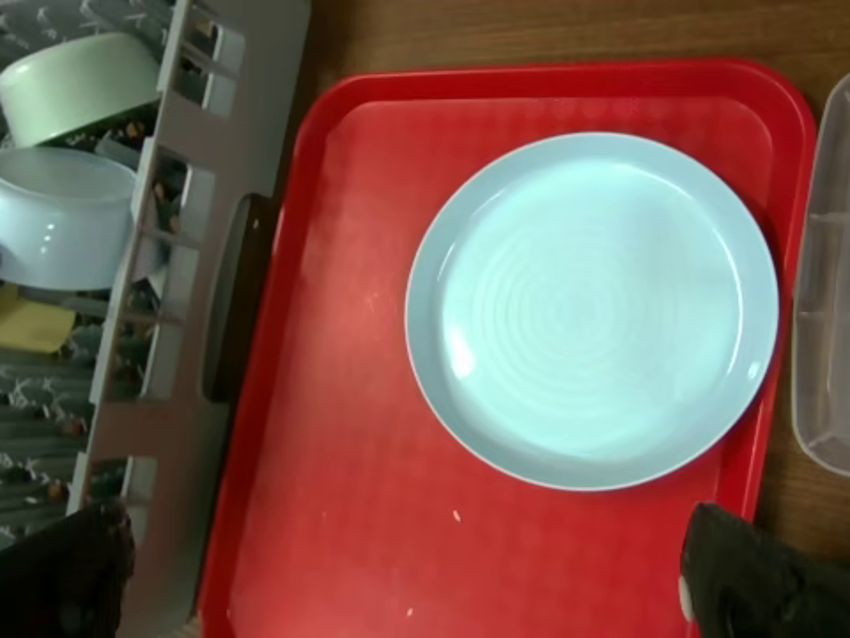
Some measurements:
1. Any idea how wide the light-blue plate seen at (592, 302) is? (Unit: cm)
roughly 18.6 centimeters
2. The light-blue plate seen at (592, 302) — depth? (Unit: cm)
Roughly 30.7 centimeters.
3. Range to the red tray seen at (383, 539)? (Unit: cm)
34.1 centimeters from the camera.
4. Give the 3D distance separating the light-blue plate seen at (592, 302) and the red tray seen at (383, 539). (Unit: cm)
Looks like 18.3 centimeters.
